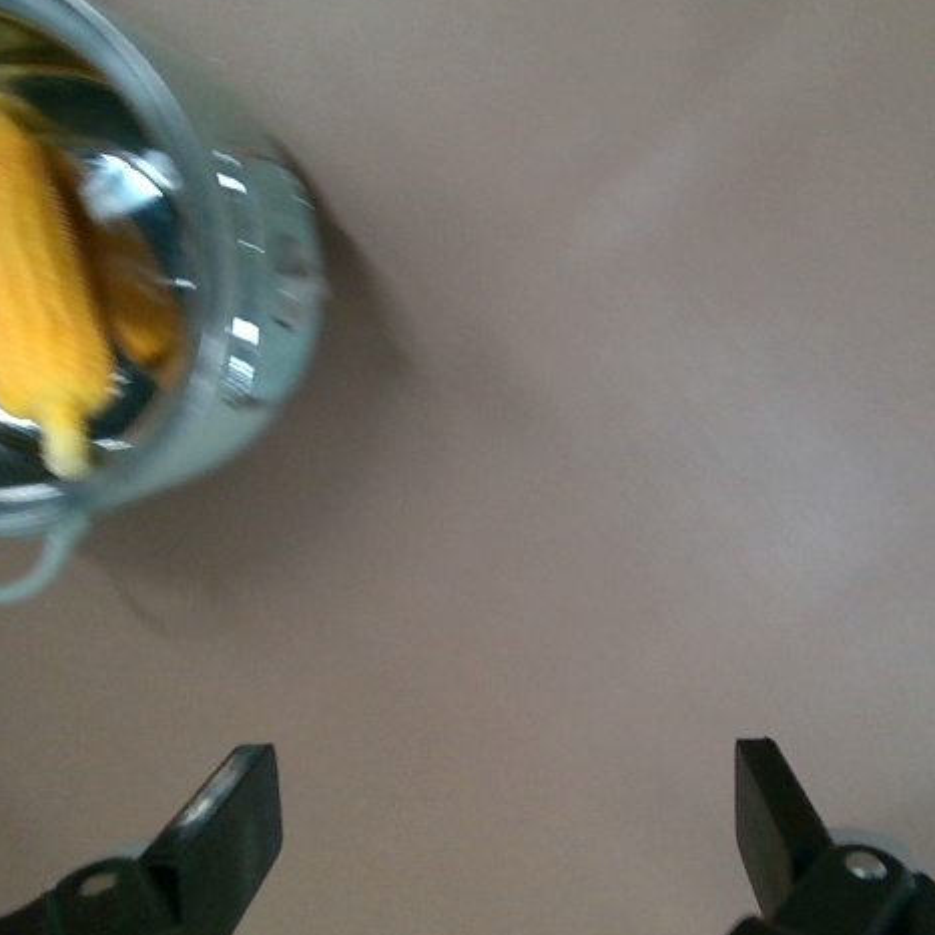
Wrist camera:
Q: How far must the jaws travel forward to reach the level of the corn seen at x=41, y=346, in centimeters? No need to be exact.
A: 19 cm
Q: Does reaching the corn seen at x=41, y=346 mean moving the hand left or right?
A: left
